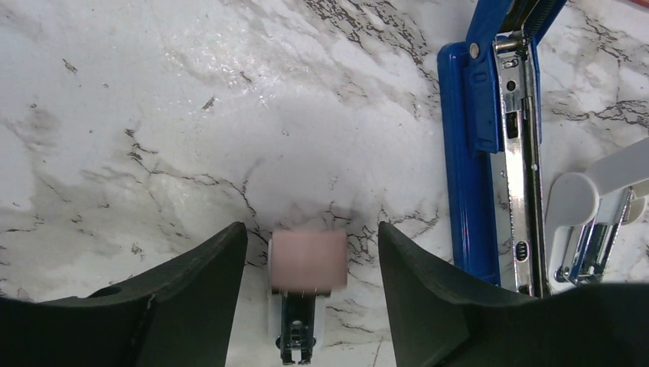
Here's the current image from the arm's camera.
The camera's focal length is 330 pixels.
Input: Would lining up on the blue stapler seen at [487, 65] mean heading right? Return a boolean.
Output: true
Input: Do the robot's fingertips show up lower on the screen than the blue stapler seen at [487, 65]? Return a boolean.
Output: True.
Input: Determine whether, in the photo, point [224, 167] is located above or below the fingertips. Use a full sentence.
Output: Point [224, 167] appears above the fingertips in the photo.
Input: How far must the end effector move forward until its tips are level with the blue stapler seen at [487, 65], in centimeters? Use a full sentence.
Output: The gripper's remaining advance to be level with the blue stapler seen at [487, 65] is 3.4 cm.
